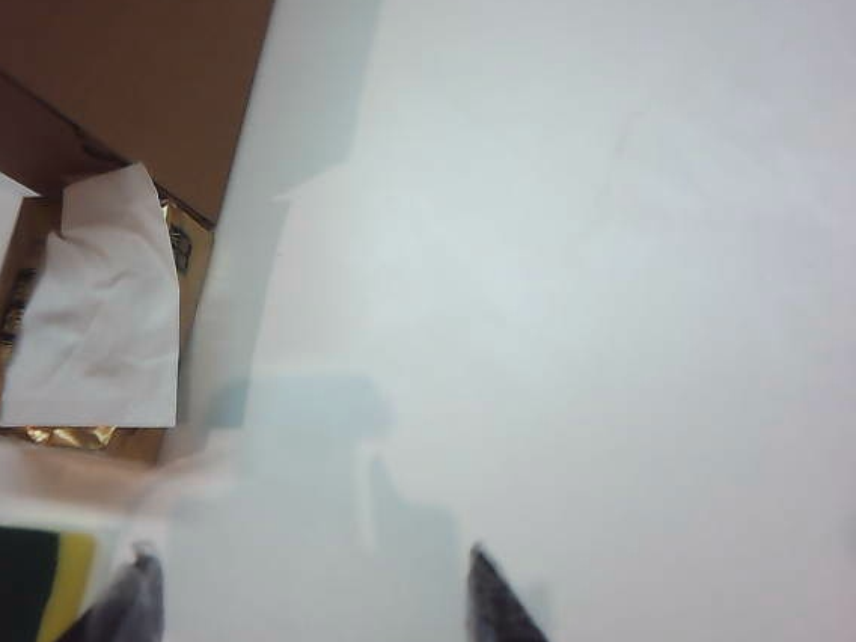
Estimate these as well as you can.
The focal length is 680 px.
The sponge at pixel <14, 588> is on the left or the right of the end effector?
Left
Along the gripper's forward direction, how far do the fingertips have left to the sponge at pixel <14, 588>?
~146 millimeters
